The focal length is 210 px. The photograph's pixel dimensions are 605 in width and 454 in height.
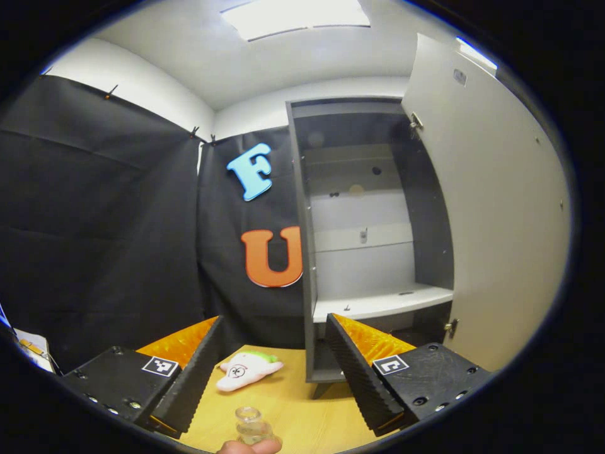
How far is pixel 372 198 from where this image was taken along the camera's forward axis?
705 millimetres

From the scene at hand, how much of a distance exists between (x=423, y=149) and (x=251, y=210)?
838 mm

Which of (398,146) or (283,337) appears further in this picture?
(283,337)

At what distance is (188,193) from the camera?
3.120ft

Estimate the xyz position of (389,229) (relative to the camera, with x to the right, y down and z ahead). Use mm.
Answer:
(309, 8, 671)

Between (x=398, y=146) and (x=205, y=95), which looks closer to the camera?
(x=398, y=146)

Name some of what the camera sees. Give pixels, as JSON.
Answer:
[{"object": "bottle", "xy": [251, 425]}, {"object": "worktop", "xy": [305, 410]}]

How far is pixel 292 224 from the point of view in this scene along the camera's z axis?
94.8cm

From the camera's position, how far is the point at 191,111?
151.4 centimetres

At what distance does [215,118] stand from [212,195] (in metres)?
1.60

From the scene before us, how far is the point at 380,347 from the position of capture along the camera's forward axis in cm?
9.0

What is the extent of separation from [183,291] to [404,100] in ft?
4.08

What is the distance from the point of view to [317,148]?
75.9 centimetres

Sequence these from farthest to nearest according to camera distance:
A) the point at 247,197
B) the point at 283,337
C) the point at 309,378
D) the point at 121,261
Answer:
the point at 247,197 > the point at 283,337 > the point at 121,261 > the point at 309,378

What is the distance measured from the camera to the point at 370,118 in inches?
20.43

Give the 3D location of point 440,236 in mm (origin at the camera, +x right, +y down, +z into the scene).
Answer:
(379, 28, 455)

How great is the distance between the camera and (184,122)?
1.42 meters

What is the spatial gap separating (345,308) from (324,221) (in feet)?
1.21
